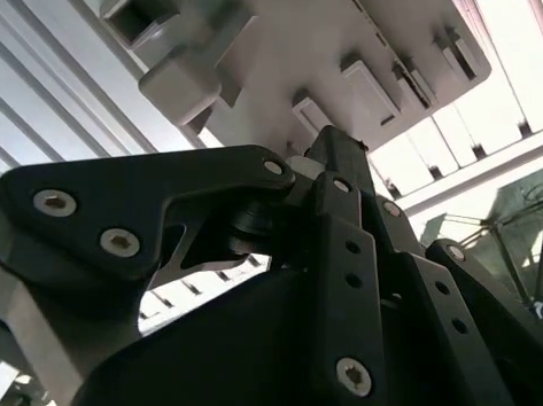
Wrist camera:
Query: What is the depth value of point (175, 158)? Roughly is fine. Reply in plain English.
Result: From the look of it, point (175, 158) is 102 mm from the camera.
Query: What is the depth value of point (284, 127)? Roughly is fine. Reply in plain English.
Result: From the look of it, point (284, 127) is 369 mm from the camera.
Query: What is the depth value of point (420, 270)? Roughly is fine. Reply in plain English.
Result: From the look of it, point (420, 270) is 98 mm from the camera.
Query: What is the depth value of point (54, 177)? Roughly is fine. Reply in plain English.
Result: From the look of it, point (54, 177) is 83 mm from the camera.
Query: What is the depth value of point (502, 202)? Roughly is fine. Reply in plain English.
Result: From the look of it, point (502, 202) is 1342 mm from the camera.
Query: What is the depth value of point (396, 312)? Roughly is fine. Reply in plain English.
Result: From the look of it, point (396, 312) is 95 mm from the camera.
Query: Is distance camera to point (448, 371) smaller than 200 mm? Yes or no?
Result: yes
